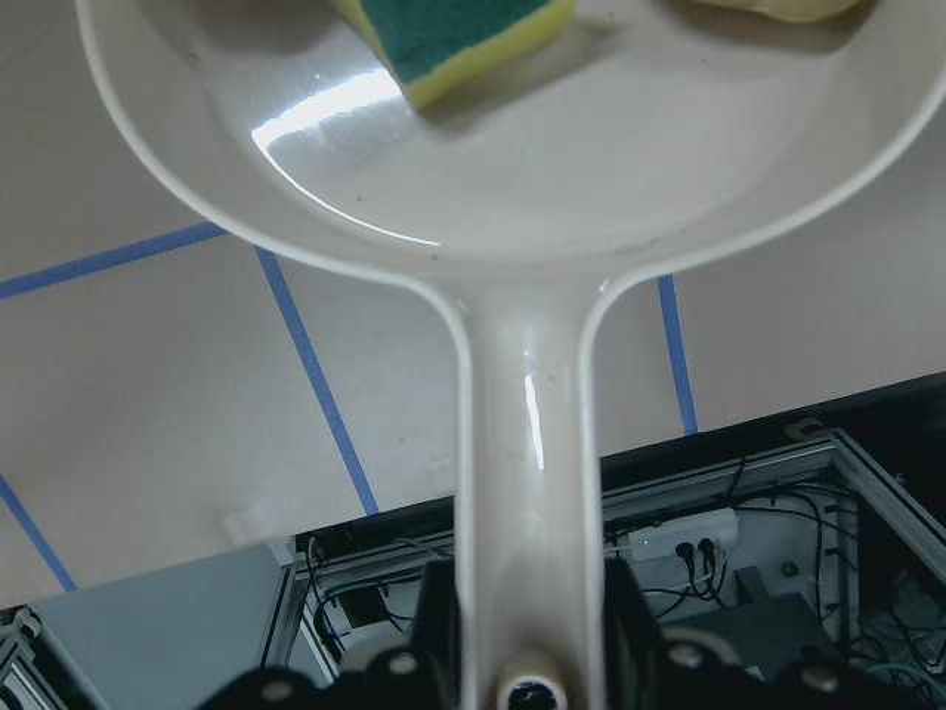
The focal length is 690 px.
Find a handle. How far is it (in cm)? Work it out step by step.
Position in the image: (529, 573)
Edge pixels: (523, 286), (532, 681)
Apparent span = sqrt((532 - 523)^2 + (681 - 286)^2) = 395 px
True span ≈ 7.4 cm
Distance from the camera = focal length * true span / apparent span = 690 * 7.4 / 395 = 12.9 cm
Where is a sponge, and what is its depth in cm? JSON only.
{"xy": [435, 45], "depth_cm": 18.8}
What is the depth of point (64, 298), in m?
0.41
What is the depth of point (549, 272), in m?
0.14
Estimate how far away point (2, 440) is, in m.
0.45
